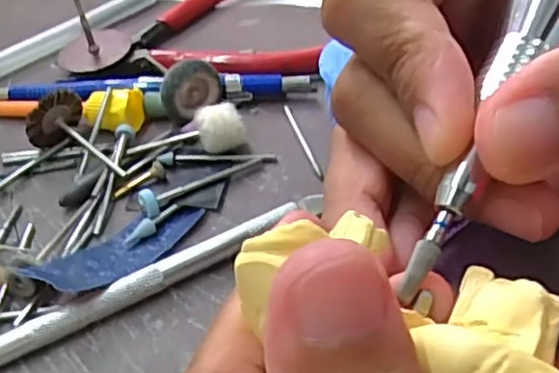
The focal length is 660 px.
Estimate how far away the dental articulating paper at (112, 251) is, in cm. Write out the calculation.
Endpoints: (38, 280), (206, 210)
True size ≈ 5.6 cm
Apparent size = √((206 - 38)² + (280 - 210)²) = 182 px
Depth = focal length · true size / apparent size = 660 · 5.6 / 182 = 20.3 cm
